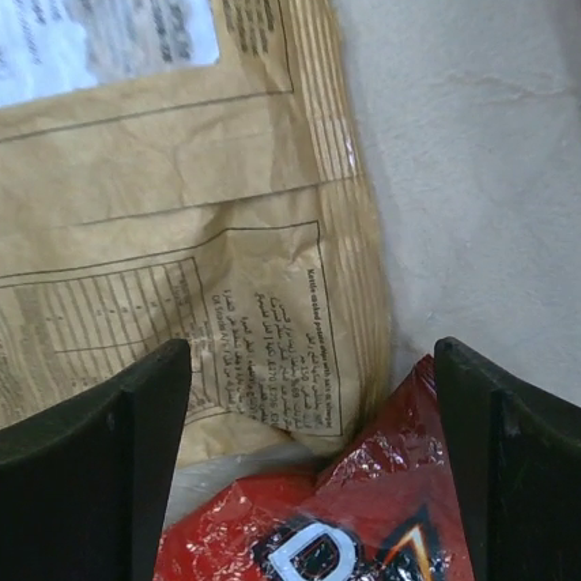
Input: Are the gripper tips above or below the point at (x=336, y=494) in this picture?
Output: above
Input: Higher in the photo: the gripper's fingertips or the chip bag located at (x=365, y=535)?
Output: the gripper's fingertips
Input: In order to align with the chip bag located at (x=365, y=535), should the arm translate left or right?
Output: right
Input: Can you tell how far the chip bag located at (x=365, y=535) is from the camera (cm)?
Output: about 19 cm
